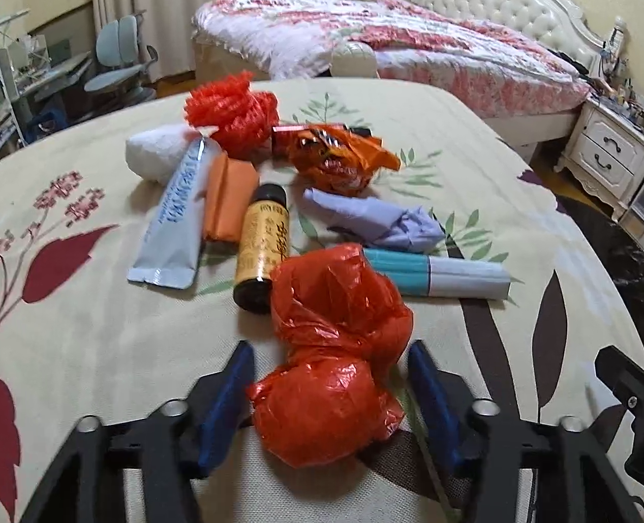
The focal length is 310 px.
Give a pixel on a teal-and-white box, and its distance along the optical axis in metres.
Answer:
(438, 274), 0.139 metres

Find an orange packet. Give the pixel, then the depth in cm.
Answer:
(227, 201), 16.0 cm

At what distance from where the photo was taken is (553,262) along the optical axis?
16.7 cm

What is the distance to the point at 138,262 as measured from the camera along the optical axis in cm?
14.8

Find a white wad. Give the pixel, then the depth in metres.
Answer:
(156,155), 0.170 metres

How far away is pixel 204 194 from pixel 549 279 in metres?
0.21

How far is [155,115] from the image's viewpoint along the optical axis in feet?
0.94

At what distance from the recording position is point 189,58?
213.6 centimetres

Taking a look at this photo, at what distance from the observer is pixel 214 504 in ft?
0.27

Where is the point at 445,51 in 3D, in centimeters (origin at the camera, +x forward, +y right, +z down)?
(66.0, 32.7, -57.2)

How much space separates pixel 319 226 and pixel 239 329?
72 millimetres

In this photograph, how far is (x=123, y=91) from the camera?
1.83 metres

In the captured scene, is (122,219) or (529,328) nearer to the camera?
(529,328)

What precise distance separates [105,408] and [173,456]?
78mm

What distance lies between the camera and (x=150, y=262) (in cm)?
14.6

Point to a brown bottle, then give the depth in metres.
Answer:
(263, 246), 0.133 metres

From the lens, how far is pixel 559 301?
0.482 feet

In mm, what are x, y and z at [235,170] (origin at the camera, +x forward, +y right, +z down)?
(172, -50, -53)

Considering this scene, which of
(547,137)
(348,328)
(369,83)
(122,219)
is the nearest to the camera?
(348,328)

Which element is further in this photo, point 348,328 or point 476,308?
point 476,308

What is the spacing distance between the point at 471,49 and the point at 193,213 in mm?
1016

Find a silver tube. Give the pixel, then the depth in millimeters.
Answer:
(176, 226), 149 millimeters

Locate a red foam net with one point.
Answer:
[230, 109]
